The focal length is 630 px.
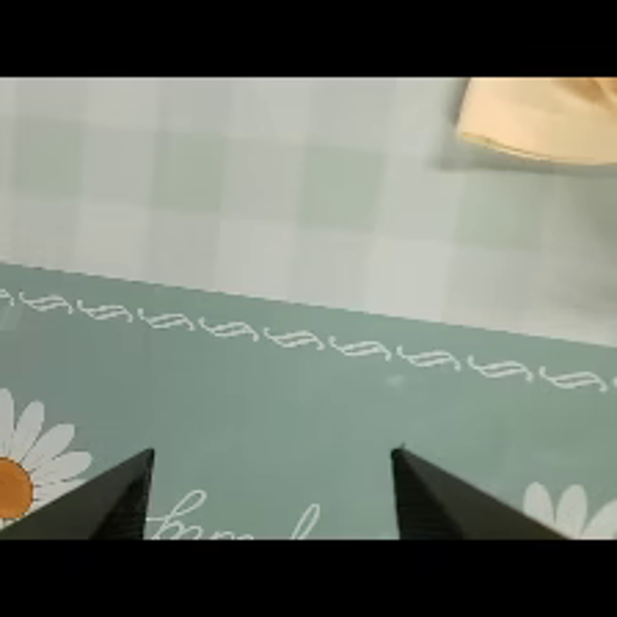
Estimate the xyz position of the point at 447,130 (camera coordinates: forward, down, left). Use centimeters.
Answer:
(31.4, -10.5, -8.9)

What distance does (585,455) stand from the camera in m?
0.328

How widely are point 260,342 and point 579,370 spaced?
16.6 cm

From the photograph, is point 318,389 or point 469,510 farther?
point 318,389

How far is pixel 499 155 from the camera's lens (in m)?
0.312

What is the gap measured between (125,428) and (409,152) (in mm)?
218

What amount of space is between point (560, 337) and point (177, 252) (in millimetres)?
205

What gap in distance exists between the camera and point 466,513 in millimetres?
145

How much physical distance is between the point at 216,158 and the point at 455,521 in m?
0.244

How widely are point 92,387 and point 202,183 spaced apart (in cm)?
13.3

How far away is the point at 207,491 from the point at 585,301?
0.226 metres

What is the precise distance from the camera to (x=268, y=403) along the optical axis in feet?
1.154

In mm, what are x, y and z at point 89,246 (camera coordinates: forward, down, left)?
(354, -54, 100)

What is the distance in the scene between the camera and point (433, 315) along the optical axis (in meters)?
0.330

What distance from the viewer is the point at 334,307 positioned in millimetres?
338

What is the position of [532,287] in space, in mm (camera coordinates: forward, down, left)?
(320, -28, -134)

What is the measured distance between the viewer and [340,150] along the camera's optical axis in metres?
0.324

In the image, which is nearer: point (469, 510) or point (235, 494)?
point (469, 510)

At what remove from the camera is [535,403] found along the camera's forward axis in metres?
0.328

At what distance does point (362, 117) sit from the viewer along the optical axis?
32.0cm
